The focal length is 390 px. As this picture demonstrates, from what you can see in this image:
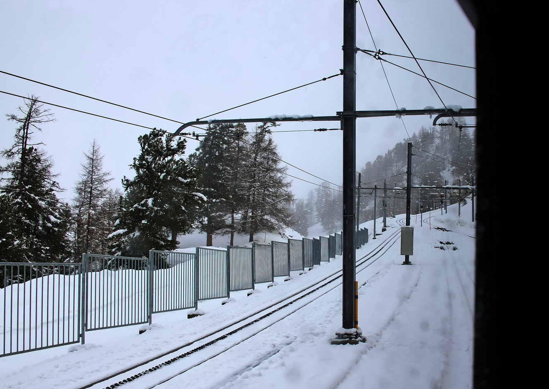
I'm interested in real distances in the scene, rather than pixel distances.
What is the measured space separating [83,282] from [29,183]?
28.1 meters

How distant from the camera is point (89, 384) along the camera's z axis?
5.74 metres

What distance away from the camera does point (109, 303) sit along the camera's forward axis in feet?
29.6

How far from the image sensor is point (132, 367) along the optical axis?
6502 millimetres

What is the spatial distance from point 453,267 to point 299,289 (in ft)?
32.4

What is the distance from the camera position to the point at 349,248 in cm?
828

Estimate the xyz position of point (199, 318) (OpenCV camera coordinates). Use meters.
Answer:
(-2.14, 3.51, 10.80)

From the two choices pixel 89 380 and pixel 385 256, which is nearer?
pixel 89 380

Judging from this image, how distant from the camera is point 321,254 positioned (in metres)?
28.0

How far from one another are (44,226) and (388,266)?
28257 millimetres

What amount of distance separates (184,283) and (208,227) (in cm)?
3284

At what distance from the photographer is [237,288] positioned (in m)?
15.7

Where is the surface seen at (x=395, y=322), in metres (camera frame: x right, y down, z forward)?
(2.94, 3.12, 9.43)

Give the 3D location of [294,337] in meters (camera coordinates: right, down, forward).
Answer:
(0.43, 3.11, 8.39)

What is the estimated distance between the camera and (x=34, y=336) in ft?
23.7

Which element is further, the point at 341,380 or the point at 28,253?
the point at 28,253

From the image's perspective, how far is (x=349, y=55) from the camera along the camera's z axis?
830 centimetres

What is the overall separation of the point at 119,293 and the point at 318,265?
18918mm

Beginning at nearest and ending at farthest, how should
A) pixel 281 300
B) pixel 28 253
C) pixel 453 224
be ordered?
pixel 281 300 < pixel 28 253 < pixel 453 224

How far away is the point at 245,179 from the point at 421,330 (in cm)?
3386

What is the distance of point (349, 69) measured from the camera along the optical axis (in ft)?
27.3

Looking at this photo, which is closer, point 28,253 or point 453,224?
point 28,253

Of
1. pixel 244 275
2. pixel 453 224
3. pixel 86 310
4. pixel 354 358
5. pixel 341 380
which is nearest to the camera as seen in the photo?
pixel 341 380
